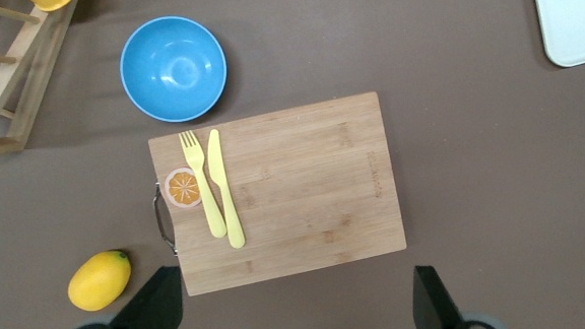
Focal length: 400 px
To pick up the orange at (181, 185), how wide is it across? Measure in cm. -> Around 4.7 centimeters.
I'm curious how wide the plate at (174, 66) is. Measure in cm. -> Around 13.2 centimeters.
